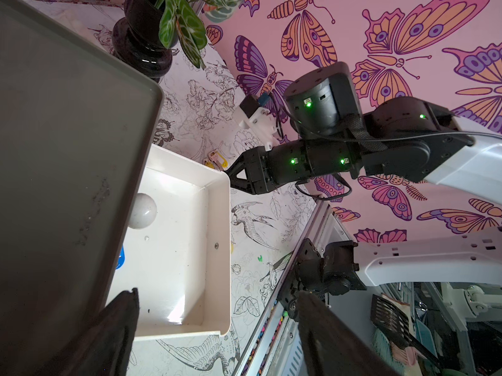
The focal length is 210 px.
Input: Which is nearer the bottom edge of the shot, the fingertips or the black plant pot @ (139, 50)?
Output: the fingertips
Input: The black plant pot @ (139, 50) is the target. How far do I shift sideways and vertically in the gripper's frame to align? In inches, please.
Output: left: 5.3, up: 4.6
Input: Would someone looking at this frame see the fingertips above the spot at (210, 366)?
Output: yes
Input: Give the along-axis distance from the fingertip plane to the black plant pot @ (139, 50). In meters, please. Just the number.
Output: 0.349
